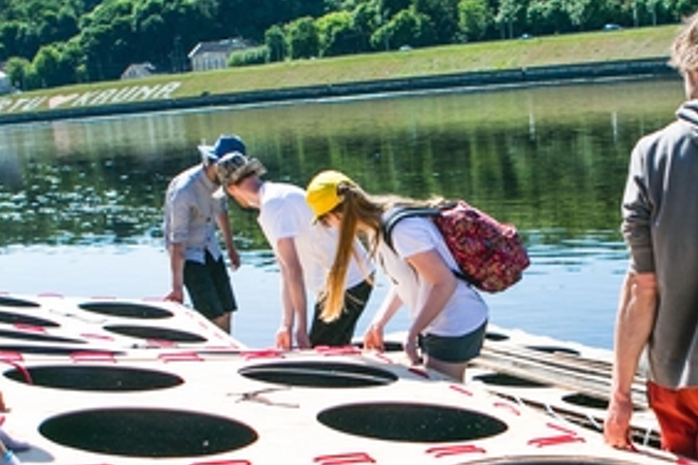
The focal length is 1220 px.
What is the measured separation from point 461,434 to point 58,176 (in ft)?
135

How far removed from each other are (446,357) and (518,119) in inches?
1757

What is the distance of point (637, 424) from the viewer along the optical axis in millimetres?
7012

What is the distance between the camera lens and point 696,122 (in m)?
4.02

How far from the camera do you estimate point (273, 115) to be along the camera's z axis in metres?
77.7

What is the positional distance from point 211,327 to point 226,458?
6.02 metres

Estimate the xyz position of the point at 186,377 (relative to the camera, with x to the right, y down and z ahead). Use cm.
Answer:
(-83, 75, 644)

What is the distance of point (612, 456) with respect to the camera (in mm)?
4527

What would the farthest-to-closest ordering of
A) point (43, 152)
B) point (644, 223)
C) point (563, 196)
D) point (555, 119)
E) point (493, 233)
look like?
point (43, 152)
point (555, 119)
point (563, 196)
point (493, 233)
point (644, 223)

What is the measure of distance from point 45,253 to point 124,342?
1794cm

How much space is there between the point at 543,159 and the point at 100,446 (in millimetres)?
28956

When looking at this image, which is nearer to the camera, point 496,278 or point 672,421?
point 672,421

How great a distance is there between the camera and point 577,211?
2401 cm

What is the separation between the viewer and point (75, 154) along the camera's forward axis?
57893mm

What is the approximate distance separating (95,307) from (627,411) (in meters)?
7.72

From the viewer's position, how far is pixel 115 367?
671 cm

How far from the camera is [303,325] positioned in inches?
322

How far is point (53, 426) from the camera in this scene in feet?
17.9

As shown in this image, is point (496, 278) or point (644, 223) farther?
point (496, 278)

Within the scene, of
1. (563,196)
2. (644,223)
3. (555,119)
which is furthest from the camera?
(555,119)

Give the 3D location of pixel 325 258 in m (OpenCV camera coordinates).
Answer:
(-0.14, 0.17, 8.11)

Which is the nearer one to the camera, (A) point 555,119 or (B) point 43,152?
(A) point 555,119

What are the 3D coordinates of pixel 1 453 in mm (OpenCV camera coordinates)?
(-939, 608, 3454)
